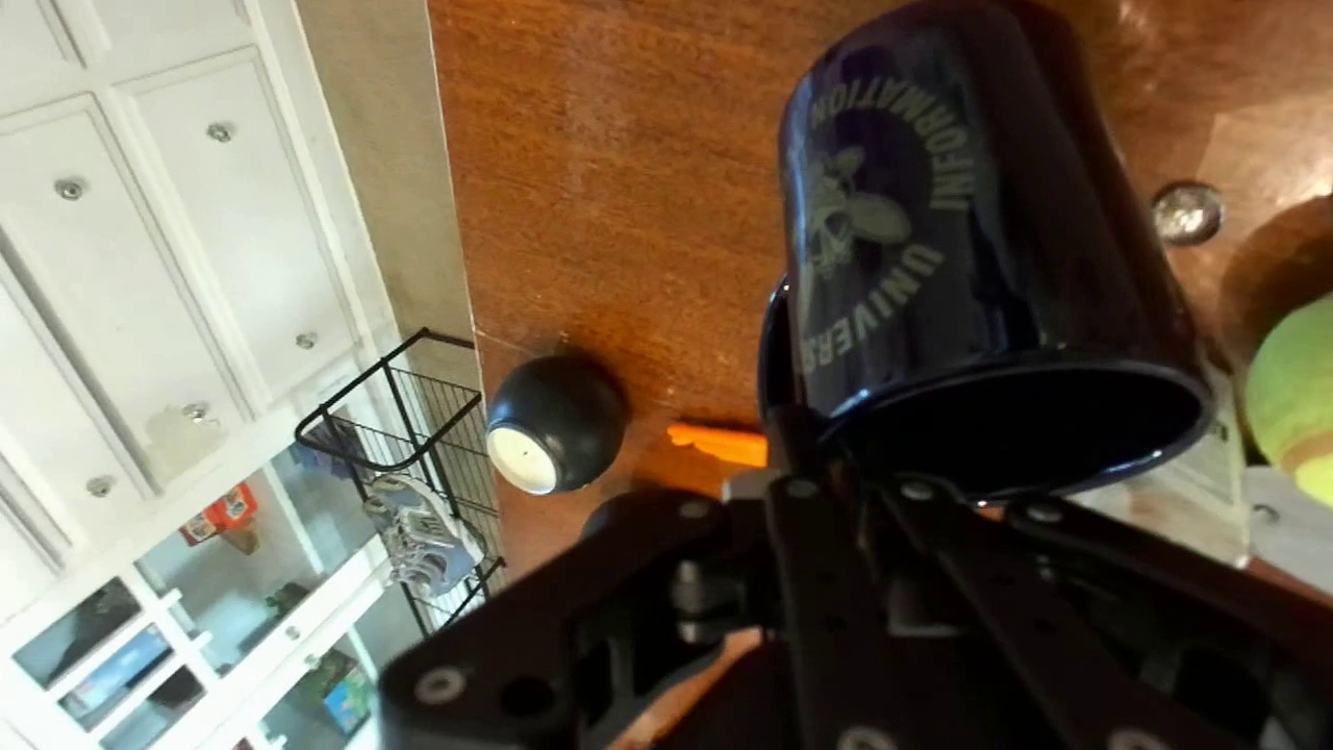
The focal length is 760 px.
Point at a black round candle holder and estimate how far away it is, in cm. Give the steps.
Location: (556, 423)
Endpoints: (507, 375), (604, 472)
Size in the image = sqrt((604 - 507)^2 + (472 - 375)^2) = 137 px
Actual size: about 6.7 cm
Depth = focal length * actual size / size in the image = 760 * 6.7 / 137 = 37.2 cm
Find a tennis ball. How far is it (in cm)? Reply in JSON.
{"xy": [1298, 401], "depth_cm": 19.7}
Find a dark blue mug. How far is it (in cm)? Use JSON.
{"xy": [967, 209], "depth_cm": 14.2}
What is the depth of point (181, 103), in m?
1.254
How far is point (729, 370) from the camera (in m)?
0.346
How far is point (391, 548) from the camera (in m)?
1.581
